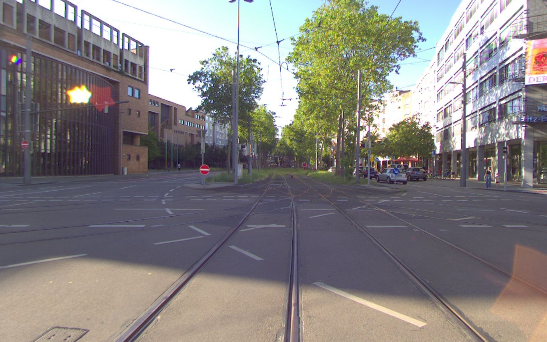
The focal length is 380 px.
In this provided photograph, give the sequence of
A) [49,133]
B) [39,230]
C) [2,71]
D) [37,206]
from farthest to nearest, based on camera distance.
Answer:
[49,133] → [2,71] → [37,206] → [39,230]

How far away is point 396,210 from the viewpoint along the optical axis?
13.0 metres

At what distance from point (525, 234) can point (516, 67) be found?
3073cm

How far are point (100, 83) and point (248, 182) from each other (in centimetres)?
2724

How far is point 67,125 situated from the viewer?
39626 millimetres

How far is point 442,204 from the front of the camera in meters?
14.9

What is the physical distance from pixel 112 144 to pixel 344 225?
48.2 m

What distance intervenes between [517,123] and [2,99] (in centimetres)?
4376

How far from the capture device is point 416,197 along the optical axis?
60.3 feet

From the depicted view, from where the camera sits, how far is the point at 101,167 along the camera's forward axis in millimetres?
46364

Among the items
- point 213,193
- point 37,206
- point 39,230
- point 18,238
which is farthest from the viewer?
point 213,193

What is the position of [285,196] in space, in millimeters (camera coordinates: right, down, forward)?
(538, 1134, 17698)

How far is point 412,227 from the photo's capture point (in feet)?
31.8

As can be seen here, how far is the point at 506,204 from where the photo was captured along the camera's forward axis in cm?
1591

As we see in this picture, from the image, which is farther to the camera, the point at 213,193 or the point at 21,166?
the point at 21,166

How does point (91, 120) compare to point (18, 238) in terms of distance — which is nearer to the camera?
point (18, 238)

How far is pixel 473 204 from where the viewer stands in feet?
51.0

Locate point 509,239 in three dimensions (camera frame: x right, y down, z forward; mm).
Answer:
(4876, 1367, 8134)

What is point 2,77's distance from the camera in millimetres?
33810

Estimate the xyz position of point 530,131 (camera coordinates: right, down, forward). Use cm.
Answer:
(1998, -295, 3046)

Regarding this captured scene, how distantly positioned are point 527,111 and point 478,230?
26.7 m

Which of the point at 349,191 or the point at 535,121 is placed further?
the point at 535,121

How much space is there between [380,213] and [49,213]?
9.87m
